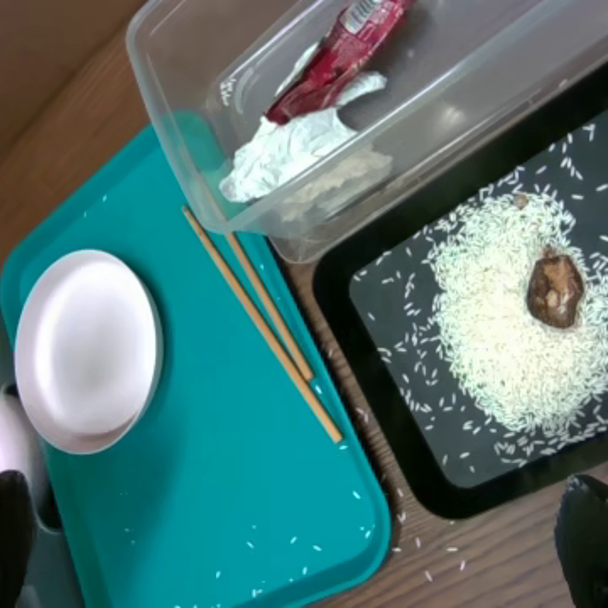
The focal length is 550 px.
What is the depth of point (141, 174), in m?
0.510
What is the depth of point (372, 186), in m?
0.384
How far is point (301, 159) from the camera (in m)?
0.384
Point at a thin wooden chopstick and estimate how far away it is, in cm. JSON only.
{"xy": [294, 377], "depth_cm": 41.0}
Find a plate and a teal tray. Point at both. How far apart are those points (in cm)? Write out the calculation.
Plate: at (88, 331), depth: about 52.1 cm
Teal tray: at (223, 512), depth: about 43.4 cm
Gap in the image plane: about 19.7 cm
Depth gap = 52.1 - 43.4 = 8.7 cm
Straight-line distance = sqrt(gap in the image plane^2 + depth gap^2) = sqrt(19.7^2 + 8.7^2) = 21.5 cm
